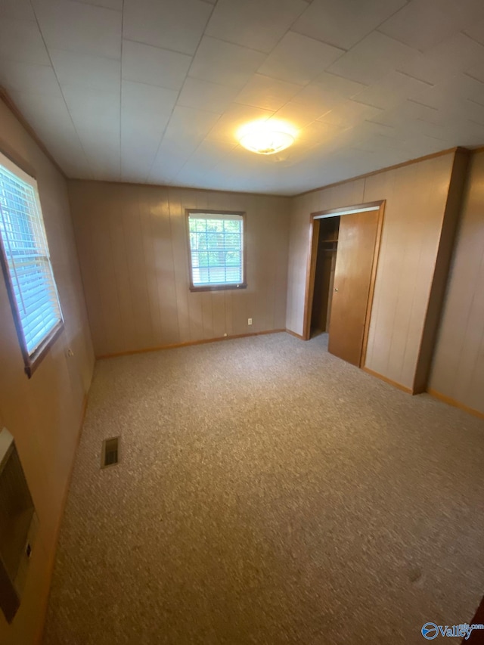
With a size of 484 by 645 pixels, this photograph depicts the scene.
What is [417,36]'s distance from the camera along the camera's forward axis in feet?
3.31

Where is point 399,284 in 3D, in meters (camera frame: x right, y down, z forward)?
(1.70, -0.41, 2.70)

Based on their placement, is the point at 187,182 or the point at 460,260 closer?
the point at 460,260

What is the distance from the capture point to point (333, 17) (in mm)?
930

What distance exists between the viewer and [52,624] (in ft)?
3.43

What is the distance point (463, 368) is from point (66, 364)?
3600mm

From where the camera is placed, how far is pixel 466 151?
7.08 feet

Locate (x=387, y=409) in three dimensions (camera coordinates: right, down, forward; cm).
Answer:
(143, 85, 245)

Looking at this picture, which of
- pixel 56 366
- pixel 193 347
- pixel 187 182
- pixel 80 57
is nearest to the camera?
pixel 80 57

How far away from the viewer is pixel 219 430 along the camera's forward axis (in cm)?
218

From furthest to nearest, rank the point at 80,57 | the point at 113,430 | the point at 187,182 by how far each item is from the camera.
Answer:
the point at 187,182
the point at 113,430
the point at 80,57

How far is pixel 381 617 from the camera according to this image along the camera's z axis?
3.51ft

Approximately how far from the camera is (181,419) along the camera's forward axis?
232 cm

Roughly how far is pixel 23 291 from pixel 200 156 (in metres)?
1.87

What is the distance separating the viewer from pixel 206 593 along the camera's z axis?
115 centimetres

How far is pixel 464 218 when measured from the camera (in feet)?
7.47

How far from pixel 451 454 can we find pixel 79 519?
8.50 ft

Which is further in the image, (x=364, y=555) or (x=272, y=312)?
(x=272, y=312)

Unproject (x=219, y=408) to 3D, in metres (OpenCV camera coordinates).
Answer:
(-0.22, 0.85, 2.48)

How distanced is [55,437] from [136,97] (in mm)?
2082

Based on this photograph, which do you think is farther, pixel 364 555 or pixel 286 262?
pixel 286 262

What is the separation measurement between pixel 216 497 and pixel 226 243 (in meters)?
3.32

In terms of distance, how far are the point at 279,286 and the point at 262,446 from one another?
9.85 feet
